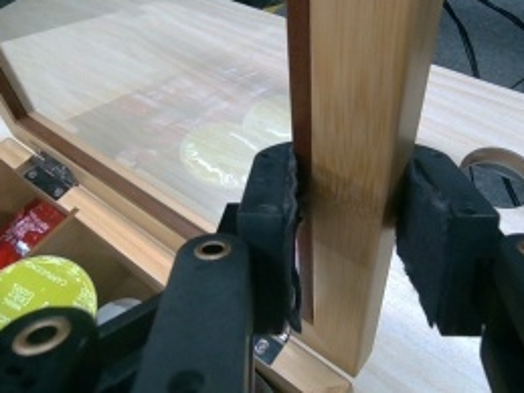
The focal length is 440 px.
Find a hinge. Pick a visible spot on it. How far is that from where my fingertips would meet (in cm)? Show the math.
Where the fingertips would meet: at (343, 175), depth ≈ 11.2 cm
Hinge: at (49, 175), depth ≈ 23.1 cm
Forward = object depth - fingertip depth = 23.1 - 11.2 = 11.9 cm
Right of the fingertips ≈ -14.6 cm
Down from the fingertips ≈ 0.7 cm
Straight-line distance = √(forward² + right² + down²) = √(11.9² + (-14.6)² + 0.7²) = 18.8 cm
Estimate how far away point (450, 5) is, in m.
1.531
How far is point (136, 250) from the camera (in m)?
0.193
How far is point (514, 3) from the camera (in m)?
1.498
